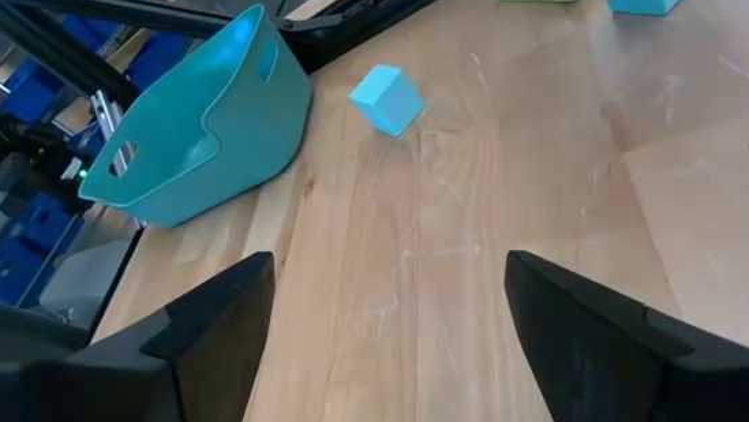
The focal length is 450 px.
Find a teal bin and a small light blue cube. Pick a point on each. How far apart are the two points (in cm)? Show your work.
Teal bin: at (205, 122), depth ≈ 29.0 cm
Small light blue cube: at (386, 96), depth ≈ 26.4 cm
Gap in the image plane ≈ 11.6 cm
Depth gap = 29.0 − 26.4 = 2.6 cm
Distance = √(gap in the image plane² + depth gap²) = √(11.6² + 2.6²) = 11.9 cm
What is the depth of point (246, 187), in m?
0.353
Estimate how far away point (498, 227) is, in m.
0.194
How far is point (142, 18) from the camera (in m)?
0.399
